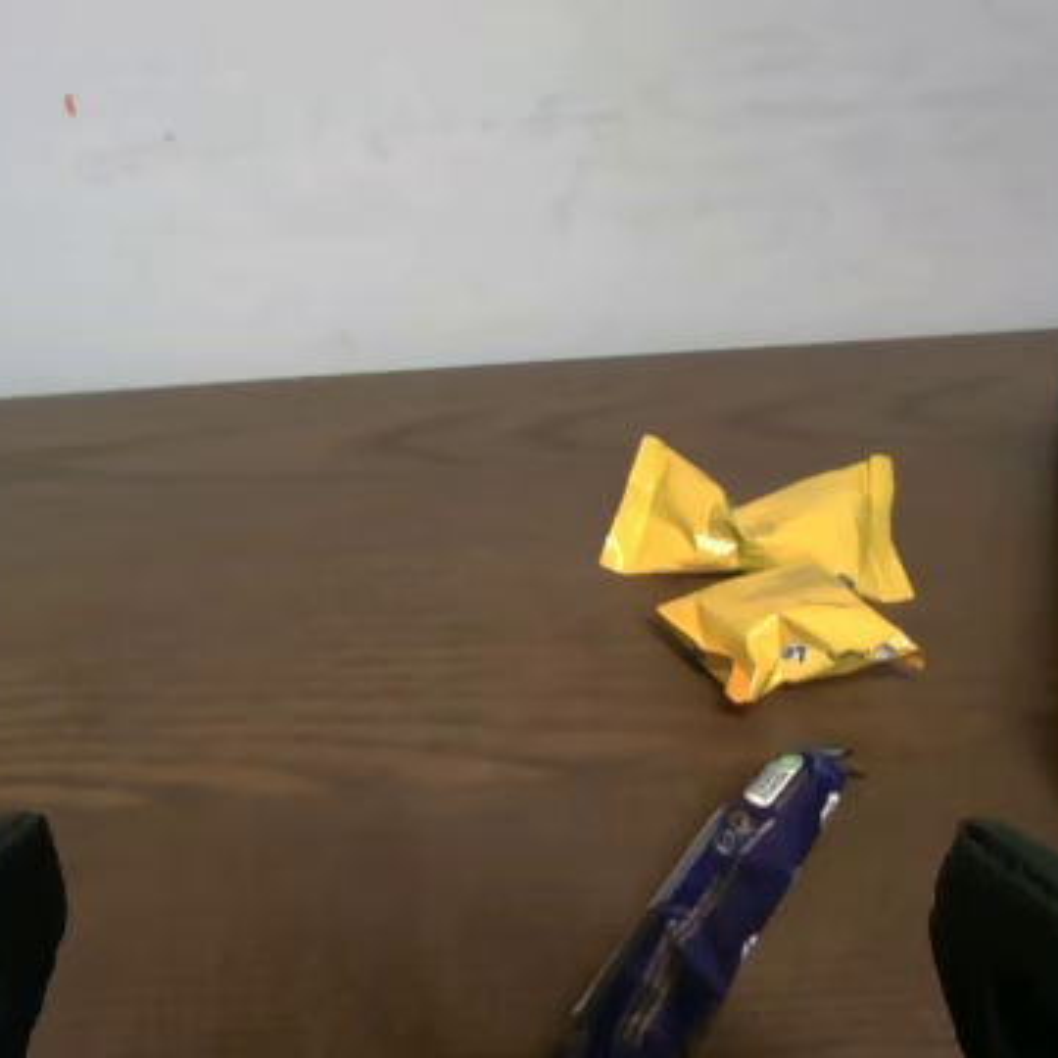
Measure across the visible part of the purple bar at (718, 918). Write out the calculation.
Physical size ≈ 2.8 cm
Edge pixels: (668, 882), (756, 945)
Size in the image = √((756 - 668)² + (945 - 882)²) = 108 px
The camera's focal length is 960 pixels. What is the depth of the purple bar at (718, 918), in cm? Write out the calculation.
Depth = focal length × physical size / size in the image = 960 × 2.8 / 108 = 24.9 cm
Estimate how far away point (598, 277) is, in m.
0.59
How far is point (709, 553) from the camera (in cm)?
39.8
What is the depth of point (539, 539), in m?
0.43
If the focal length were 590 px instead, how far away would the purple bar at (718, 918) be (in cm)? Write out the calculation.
Depth = focal length × physical size / size in the image = 590 × 2.8 / 108 = 15.3 cm
